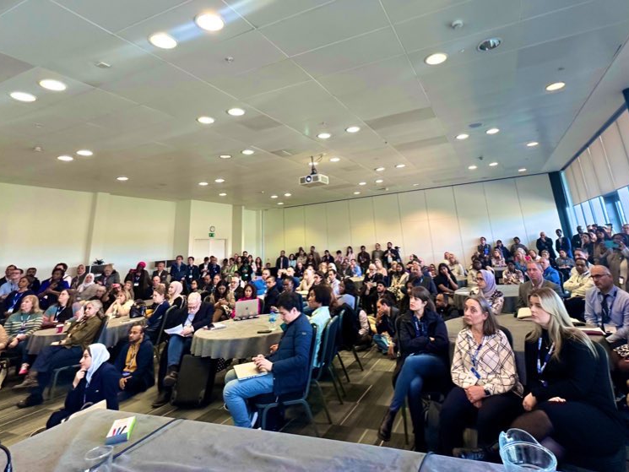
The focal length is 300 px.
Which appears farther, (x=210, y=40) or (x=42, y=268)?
(x=42, y=268)

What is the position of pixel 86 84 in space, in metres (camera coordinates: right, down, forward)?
(-2.69, -1.82, 3.91)

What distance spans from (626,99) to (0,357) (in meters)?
10.2

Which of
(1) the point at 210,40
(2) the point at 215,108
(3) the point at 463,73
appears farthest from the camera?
(2) the point at 215,108

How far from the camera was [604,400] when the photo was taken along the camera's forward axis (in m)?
1.66

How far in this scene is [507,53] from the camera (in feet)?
11.2

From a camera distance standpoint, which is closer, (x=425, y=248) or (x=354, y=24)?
(x=354, y=24)

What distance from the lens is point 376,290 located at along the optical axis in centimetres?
633

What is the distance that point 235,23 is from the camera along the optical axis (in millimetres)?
2930

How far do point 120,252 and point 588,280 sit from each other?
456 inches

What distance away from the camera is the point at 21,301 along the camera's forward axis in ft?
18.3

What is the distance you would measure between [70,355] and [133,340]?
1000 millimetres

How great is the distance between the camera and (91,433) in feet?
4.80

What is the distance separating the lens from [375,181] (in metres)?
9.86

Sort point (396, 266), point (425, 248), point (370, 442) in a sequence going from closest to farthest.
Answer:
point (370, 442), point (396, 266), point (425, 248)

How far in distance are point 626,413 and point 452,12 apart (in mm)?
3702

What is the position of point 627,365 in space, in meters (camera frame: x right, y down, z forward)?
(2.41, 0.99, 2.07)

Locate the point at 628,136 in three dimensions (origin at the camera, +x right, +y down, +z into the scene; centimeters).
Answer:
(620, -196, 532)

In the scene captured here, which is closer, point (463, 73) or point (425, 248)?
point (463, 73)

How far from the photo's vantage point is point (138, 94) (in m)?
4.19

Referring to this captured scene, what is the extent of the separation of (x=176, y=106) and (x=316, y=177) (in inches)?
126

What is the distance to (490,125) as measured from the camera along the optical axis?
552cm

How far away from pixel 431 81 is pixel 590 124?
4565 mm
